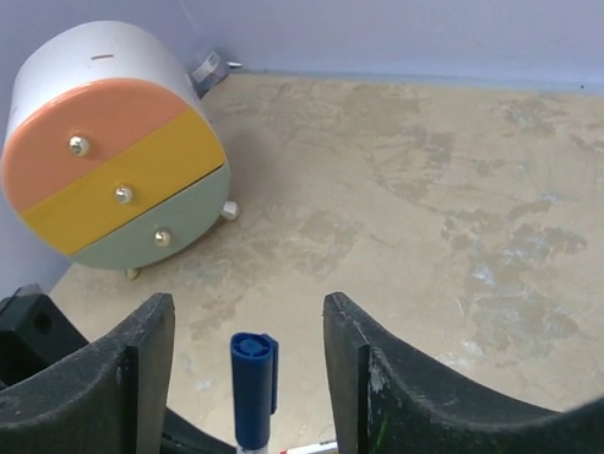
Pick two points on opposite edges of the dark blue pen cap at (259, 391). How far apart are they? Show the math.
True size: about 1.2 cm
Endpoints: (233, 391), (276, 391)
Size in pixels = 276 - 233 = 43 px
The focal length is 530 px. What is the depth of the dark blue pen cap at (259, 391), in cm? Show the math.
Depth = focal length * true size / size in pixels = 530 * 1.2 / 43 = 14.8 cm
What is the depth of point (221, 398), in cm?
53.4
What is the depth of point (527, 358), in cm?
42.9
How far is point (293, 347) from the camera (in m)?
0.530
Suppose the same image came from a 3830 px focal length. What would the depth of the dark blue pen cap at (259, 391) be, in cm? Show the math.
Depth = focal length * true size / size in pixels = 3830 * 1.2 / 43 = 106.9 cm
